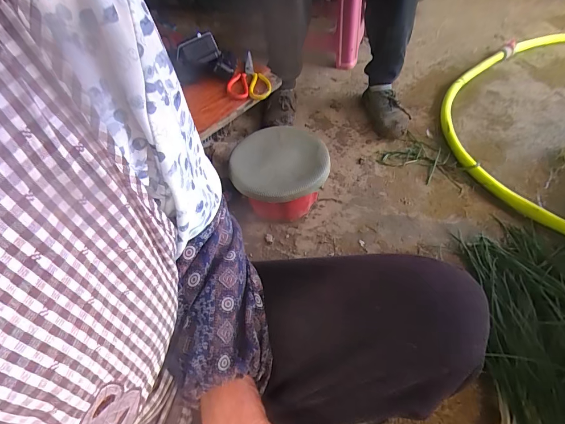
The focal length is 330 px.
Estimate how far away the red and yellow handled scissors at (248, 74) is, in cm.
78.7
